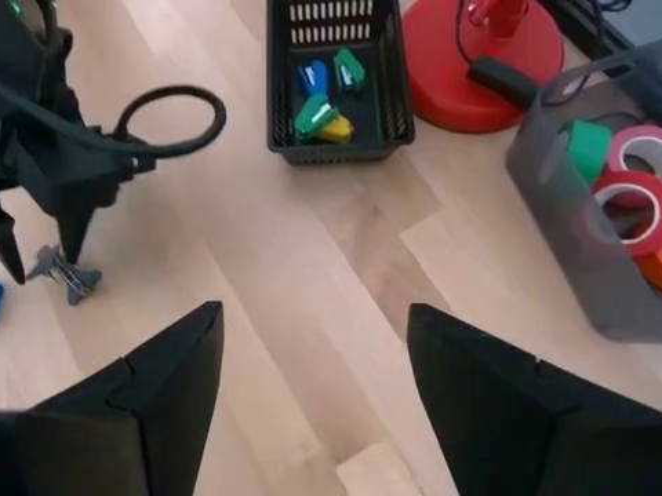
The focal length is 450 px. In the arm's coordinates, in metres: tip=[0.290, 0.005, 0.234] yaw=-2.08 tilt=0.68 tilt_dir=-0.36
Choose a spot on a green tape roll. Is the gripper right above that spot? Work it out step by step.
Green tape roll: at (590, 137)
Where the gripper would land: (332, 369)
Error right in the picture ≈ 0.189 m
Error up in the picture ≈ 0.156 m
Picture right, in the arm's axes = (cos(yaw), sin(yaw)) = (cos(-2.08), sin(-2.08)) = (-0.487, -0.873)
Picture up, in the arm's axes = (-sin(yaw), cos(yaw)) = (0.873, -0.487)
Move = error right × picture right + error up × picture up = 0.189 × (-0.487, -0.873) + 0.156 × (0.873, -0.487) = (0.044, -0.241) m
New position = tip + move = (0.290, 0.005) + (0.044, -0.241) = (0.334, -0.236) m
Distance to move = √(0.044² + (-0.241)²) = 0.245 m
Lined up (within 0.02 m)? 0.245 ≥ 0.02, so no
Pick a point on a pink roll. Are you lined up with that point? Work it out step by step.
Pink roll: at (653, 143)
Where the gripper would land: (332, 369)
Error right in the picture ≈ 0.255 m
Error up in the picture ≈ 0.167 m
Picture right, in the arm's axes = (cos(yaw), sin(yaw)) = (cos(-2.08), sin(-2.08)) = (-0.487, -0.873)
Picture up, in the arm's axes = (-sin(yaw), cos(yaw)) = (0.873, -0.487)
Move = error right × picture right + error up × picture up = 0.255 × (-0.487, -0.873) + 0.167 × (0.873, -0.487) = (0.022, -0.304) m
New position = tip + move = (0.290, 0.005) + (0.022, -0.304) = (0.312, -0.299) m
Distance to move = √(0.022² + (-0.304)²) = 0.305 m
Lined up (within 0.02 m)? 0.305 ≥ 0.02, so no
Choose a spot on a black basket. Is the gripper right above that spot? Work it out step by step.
Black basket: at (315, 28)
Where the gripper would land: (332, 369)
Error right in the picture ≈ -0.005 m
Error up in the picture ≈ 0.305 m
Picture right, in the arm's axes = (cos(yaw), sin(yaw)) = (cos(-2.08), sin(-2.08)) = (-0.487, -0.873)
Picture up, in the arm's axes = (-sin(yaw), cos(yaw)) = (0.873, -0.487)
Move = error right × picture right + error up × picture up = -0.005 × (-0.487, -0.873) + 0.305 × (0.873, -0.487) = (0.269, -0.144) m
New position = tip + move = (0.290, 0.005) + (0.269, -0.144) = (0.559, -0.139) m
Distance to move = √(0.269² + (-0.144)²) = 0.305 m
Lined up (within 0.02 m)? 0.305 ≥ 0.02, so no
